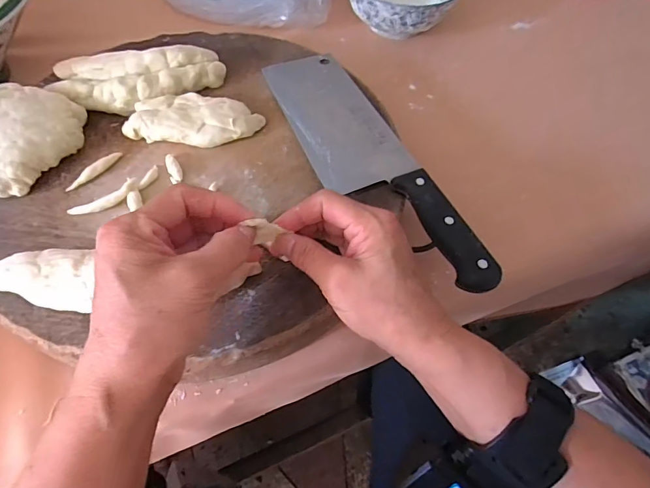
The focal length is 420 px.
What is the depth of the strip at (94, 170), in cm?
34.3
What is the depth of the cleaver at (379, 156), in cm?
35.6
